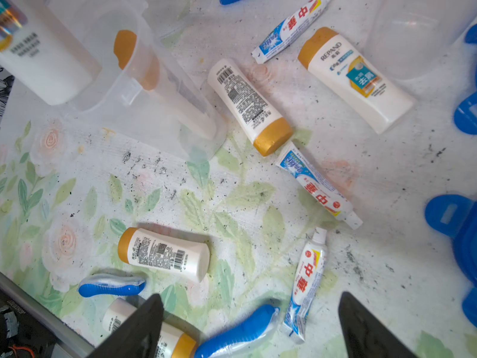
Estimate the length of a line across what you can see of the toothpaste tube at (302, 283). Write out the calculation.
Real span ≈ 2.2 cm
Opposite edges: (294, 281), (317, 287)
Span in the image = √((317 - 294)² + (287 - 281)²) = 24 px
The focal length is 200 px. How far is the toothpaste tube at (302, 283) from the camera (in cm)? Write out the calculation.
Depth = focal length · real span / span in the image = 200 · 2.2 / 24 = 18.3 cm
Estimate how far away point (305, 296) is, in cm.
18.8
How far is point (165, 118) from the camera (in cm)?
16.8
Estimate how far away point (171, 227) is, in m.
0.26
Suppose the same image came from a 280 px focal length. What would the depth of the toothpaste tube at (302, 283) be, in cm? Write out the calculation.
Depth = focal length · real span / span in the image = 280 · 2.2 / 24 = 25.7 cm
